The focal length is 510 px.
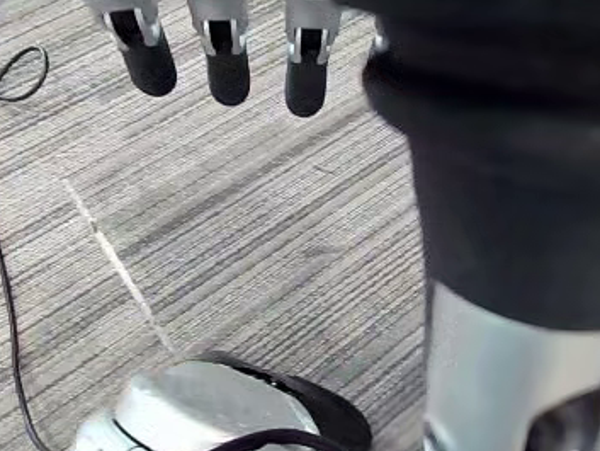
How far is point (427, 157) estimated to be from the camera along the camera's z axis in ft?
0.205

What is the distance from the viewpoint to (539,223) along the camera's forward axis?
0.196 ft

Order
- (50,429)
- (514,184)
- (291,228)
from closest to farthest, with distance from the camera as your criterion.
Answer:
(514,184), (50,429), (291,228)

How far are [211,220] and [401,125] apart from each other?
531 mm

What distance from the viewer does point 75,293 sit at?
1.761 feet

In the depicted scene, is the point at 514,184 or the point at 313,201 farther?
the point at 313,201

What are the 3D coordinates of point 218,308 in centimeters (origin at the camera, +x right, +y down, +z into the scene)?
(-8.8, 8.9, 55.4)

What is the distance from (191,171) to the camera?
1.951 feet

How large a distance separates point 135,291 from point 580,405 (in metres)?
0.515

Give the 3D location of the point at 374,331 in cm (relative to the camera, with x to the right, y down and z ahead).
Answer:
(8.0, 11.5, 56.7)

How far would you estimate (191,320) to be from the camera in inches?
21.54

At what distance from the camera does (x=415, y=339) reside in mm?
568

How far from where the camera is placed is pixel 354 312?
0.570 m

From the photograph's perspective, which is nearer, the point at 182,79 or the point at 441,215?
the point at 441,215

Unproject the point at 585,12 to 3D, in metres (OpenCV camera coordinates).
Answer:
(0.026, -0.019, 0.045)

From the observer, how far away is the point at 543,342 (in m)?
0.075

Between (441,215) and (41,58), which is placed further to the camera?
(41,58)

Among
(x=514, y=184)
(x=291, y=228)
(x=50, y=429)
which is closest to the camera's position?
(x=514, y=184)

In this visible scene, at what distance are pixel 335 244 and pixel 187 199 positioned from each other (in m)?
0.176

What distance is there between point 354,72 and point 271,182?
0.192m

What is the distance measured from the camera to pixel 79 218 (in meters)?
0.562

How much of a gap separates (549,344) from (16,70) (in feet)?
2.241
